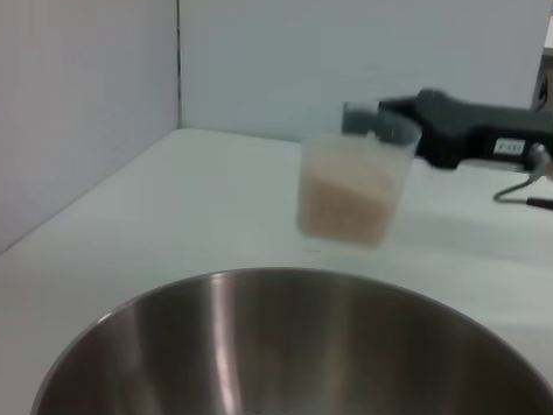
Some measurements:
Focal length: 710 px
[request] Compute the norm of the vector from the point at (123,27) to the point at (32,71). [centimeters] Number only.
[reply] 15.5
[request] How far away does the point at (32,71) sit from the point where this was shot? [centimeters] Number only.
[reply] 57.9
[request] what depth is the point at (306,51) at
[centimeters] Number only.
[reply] 81.2
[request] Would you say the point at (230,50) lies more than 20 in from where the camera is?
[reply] Yep
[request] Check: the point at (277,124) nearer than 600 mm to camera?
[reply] Nope
